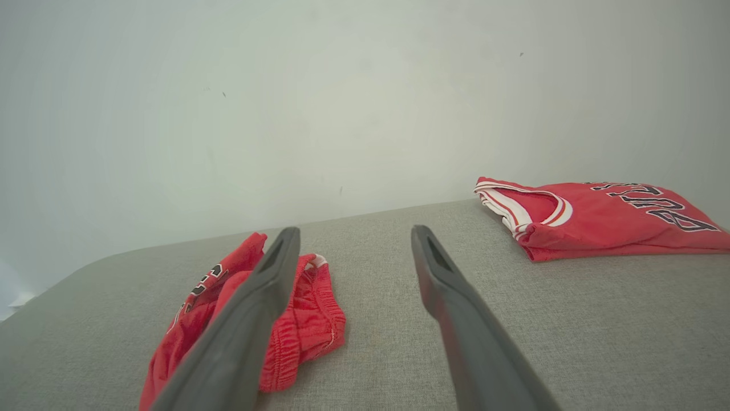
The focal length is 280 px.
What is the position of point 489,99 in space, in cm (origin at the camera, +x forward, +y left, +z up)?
(52.3, -23.5, 23.8)

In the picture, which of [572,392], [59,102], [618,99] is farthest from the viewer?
[59,102]

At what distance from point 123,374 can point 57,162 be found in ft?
2.443

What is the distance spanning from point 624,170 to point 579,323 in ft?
1.734

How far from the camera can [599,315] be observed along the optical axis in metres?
0.217

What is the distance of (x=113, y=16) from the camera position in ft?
1.710

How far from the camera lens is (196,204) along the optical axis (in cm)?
67.6

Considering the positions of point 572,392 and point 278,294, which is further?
point 572,392

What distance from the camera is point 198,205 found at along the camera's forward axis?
677 millimetres

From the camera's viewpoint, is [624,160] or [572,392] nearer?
[572,392]

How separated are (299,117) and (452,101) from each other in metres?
0.305

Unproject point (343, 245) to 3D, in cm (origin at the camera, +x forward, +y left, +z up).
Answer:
(38.4, 3.1, -2.8)

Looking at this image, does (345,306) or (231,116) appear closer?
(345,306)

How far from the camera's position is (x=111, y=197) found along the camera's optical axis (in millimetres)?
693

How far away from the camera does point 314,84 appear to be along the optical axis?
0.541 metres

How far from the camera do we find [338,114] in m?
0.560

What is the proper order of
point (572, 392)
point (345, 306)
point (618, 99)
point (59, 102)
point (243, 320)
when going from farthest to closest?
point (59, 102) > point (618, 99) > point (345, 306) > point (572, 392) > point (243, 320)

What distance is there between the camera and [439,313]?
82 mm

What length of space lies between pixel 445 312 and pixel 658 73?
710 mm

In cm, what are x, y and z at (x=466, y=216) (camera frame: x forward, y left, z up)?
(39.8, -14.5, 1.2)

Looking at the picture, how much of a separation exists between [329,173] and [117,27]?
0.511 metres

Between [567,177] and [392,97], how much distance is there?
15.62 inches

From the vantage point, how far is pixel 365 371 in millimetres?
216
